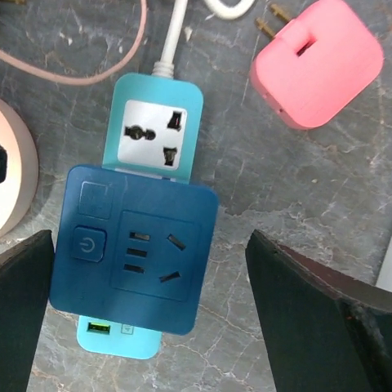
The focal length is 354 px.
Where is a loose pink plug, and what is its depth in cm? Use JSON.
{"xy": [316, 60], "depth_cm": 20.1}
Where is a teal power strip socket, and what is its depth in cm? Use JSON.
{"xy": [156, 123], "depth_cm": 19.0}
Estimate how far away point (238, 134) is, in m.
0.222
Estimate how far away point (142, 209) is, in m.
0.133
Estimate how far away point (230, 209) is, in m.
0.226
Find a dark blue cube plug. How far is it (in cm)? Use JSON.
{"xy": [137, 249], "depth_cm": 13.5}
